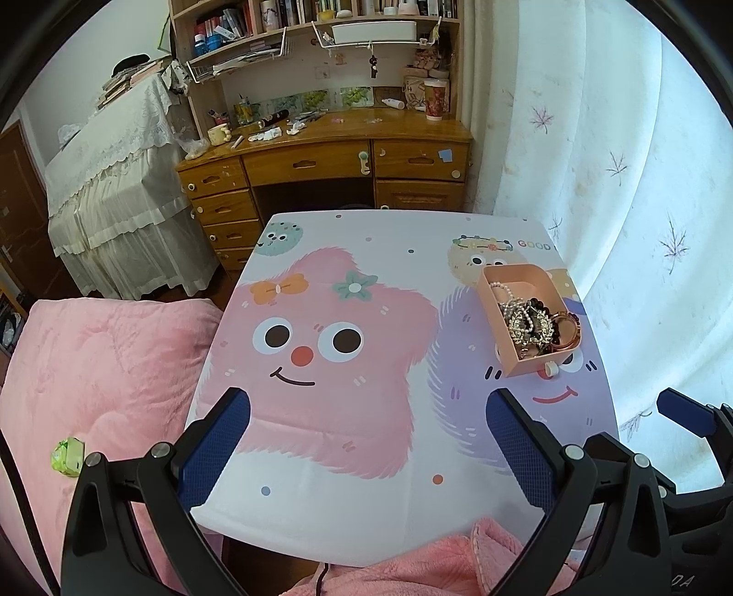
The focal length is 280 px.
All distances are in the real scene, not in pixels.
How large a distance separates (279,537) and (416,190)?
1.05 m

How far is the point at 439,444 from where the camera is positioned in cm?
31.3

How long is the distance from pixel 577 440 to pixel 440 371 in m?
0.24

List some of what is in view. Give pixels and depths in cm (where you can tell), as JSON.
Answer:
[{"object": "cartoon cloth", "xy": [321, 349], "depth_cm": 41.0}, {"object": "desk", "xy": [321, 151], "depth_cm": 86.6}, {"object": "table", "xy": [367, 514], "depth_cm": 26.7}, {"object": "curtain", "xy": [619, 206]}, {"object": "pink quilt", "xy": [101, 367]}]

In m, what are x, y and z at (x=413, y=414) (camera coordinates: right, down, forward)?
(0.062, 0.133, 0.341)

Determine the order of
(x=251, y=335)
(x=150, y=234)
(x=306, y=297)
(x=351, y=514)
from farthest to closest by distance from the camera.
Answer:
1. (x=150, y=234)
2. (x=306, y=297)
3. (x=251, y=335)
4. (x=351, y=514)

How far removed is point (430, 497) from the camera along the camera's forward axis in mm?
274

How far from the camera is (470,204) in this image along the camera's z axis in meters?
0.94

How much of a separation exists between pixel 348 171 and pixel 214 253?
3.014 ft

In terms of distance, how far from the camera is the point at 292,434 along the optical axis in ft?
1.09

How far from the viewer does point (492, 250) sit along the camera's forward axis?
518mm

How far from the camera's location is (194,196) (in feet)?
3.31

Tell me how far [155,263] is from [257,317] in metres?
1.27

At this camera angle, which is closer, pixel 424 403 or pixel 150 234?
pixel 424 403

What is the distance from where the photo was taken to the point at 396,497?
27.8 centimetres

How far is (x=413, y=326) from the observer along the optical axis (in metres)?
0.42

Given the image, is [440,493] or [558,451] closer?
[558,451]

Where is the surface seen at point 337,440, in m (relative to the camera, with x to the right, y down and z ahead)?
(-0.034, 0.163, 0.327)
